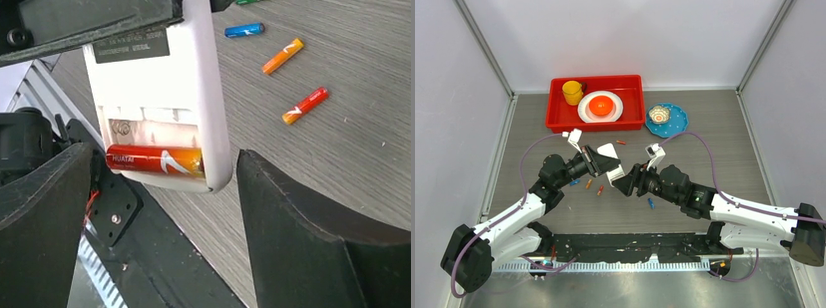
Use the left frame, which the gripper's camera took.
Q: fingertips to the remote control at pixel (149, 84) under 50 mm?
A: Yes.
